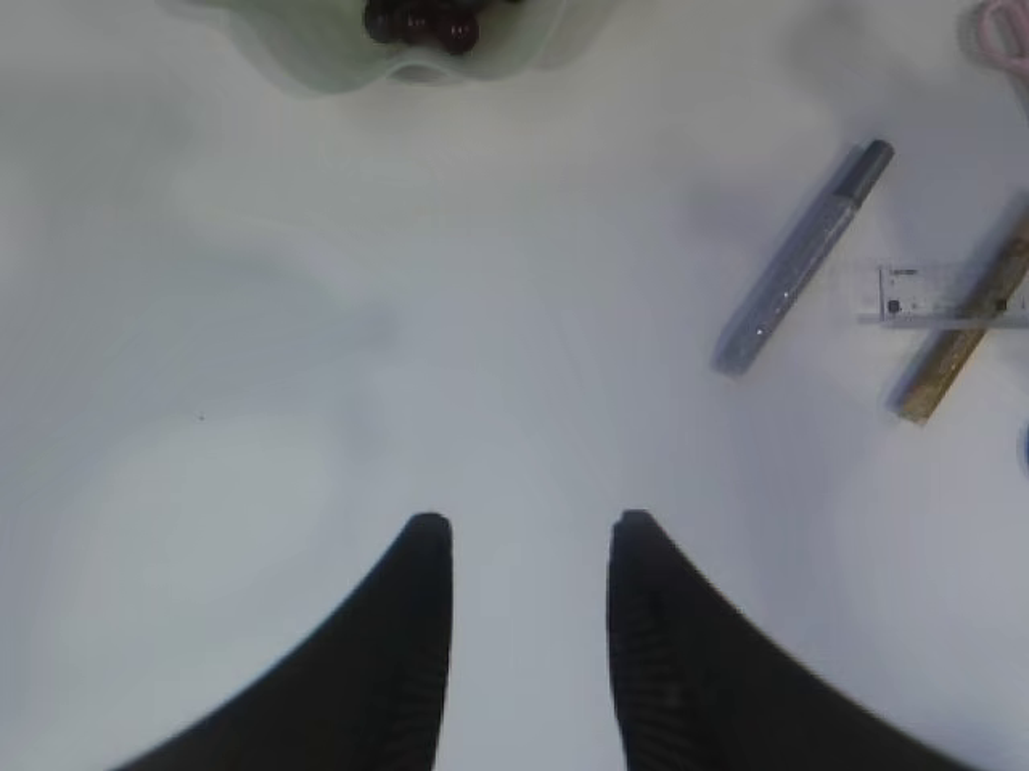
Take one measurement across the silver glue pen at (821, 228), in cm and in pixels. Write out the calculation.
Actual size ≈ 13.0 cm
Edge pixels: (721, 370), (883, 142)
Size in the image = sqrt((883 - 721)^2 + (370 - 142)^2) = 280 px
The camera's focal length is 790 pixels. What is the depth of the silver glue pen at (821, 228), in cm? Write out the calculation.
Distance = focal length * actual size / size in the image = 790 * 13.0 / 280 = 36.7 cm
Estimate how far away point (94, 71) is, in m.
0.36
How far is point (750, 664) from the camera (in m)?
0.08
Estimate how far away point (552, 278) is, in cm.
36.2
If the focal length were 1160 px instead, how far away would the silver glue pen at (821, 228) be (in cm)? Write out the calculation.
Distance = focal length * actual size / size in the image = 1160 * 13.0 / 280 = 53.9 cm
